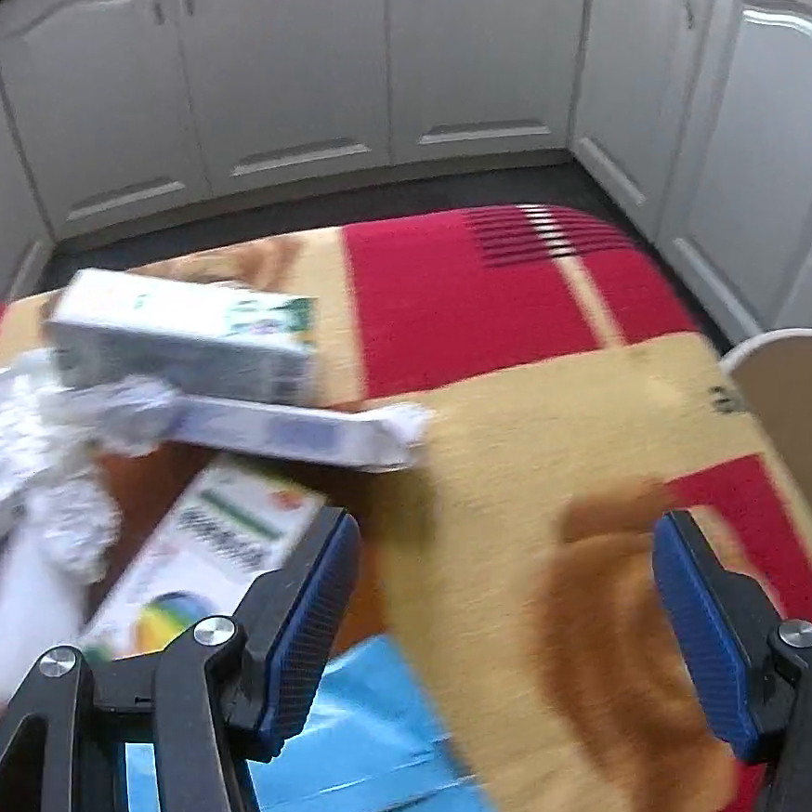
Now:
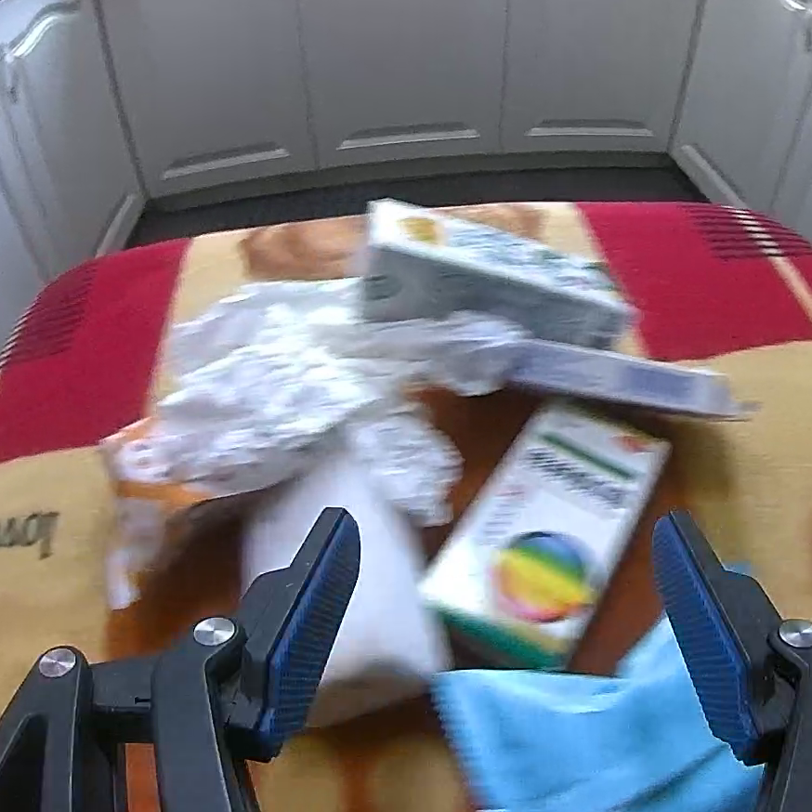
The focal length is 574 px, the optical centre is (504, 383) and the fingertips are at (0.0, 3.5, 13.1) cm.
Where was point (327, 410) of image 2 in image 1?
[12, 479]
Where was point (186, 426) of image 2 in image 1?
out of view
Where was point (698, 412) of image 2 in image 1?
[347, 464]
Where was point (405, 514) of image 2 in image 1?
[66, 573]
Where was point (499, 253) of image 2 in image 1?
[177, 309]
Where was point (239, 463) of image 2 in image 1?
out of view
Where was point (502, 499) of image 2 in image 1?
[152, 559]
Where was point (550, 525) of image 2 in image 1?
[187, 586]
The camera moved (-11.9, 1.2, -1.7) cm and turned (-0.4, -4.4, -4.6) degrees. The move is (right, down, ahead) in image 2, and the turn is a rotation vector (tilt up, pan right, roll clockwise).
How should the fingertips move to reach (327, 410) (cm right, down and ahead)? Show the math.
Same point in image 1: (12, 479)
Lens distortion: too large to triangulate
Depth ≈ 19.0 cm
Right of the camera ≈ -6.1 cm
Down from the camera ≈ 0.9 cm
Offset = (right, down, depth) − fingertips = (-6.1, 0.9, 19.0) − (0.0, 3.5, 13.1) = (-6.1, -2.6, 5.9) cm
Between the fingers? no
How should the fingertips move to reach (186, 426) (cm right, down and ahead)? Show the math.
Same point in image 1: out of view, so can't triangulate
Depth ≈ 18.5 cm
Right of the camera ≈ -11.6 cm
Down from the camera ≈ 1.6 cm
Offset = (right, down, depth) − fingertips = (-11.6, 1.6, 18.5) − (0.0, 3.5, 13.1) = (-11.6, -1.9, 5.4) cm
Between the fingers? no
